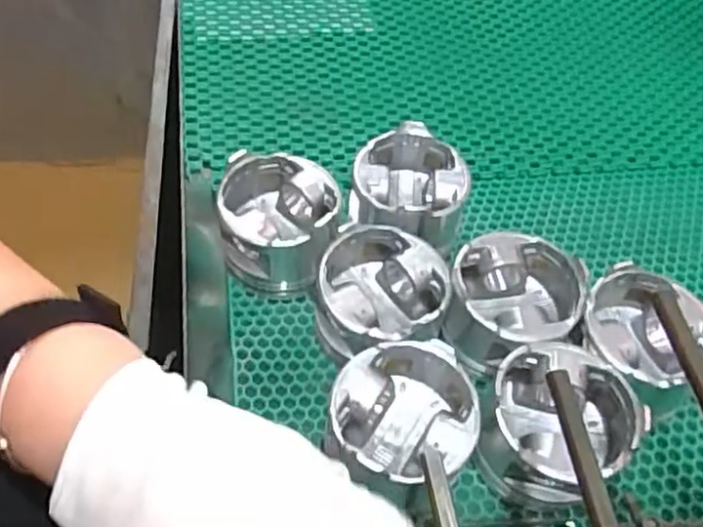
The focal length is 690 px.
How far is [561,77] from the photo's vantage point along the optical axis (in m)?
0.80

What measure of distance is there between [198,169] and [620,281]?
412 millimetres

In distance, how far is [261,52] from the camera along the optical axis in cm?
81.9

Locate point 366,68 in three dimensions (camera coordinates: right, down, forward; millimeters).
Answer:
(18, -228, 806)

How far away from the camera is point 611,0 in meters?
0.92

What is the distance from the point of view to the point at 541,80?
798mm

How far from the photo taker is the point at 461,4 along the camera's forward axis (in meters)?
0.87

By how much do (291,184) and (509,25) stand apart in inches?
16.29

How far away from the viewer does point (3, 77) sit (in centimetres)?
139.3

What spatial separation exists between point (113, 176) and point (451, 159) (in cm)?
109.9

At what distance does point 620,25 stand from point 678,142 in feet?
0.71

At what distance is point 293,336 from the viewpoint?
0.58 metres

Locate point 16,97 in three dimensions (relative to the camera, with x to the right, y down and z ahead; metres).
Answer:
(-0.693, -0.344, 1.422)

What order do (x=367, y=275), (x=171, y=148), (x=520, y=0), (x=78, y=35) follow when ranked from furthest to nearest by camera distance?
(x=78, y=35)
(x=520, y=0)
(x=171, y=148)
(x=367, y=275)

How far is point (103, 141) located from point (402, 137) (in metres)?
1.04

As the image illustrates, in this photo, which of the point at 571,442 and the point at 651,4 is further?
the point at 651,4

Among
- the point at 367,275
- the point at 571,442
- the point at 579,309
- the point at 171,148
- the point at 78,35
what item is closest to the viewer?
the point at 571,442

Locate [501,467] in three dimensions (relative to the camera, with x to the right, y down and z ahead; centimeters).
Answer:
(10.4, 14.2, 47.8)

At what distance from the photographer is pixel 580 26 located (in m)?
0.86

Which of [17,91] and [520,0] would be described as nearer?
[520,0]

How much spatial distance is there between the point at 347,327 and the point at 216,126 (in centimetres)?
33.8

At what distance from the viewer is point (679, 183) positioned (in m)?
0.73

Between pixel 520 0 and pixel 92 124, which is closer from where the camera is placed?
pixel 520 0
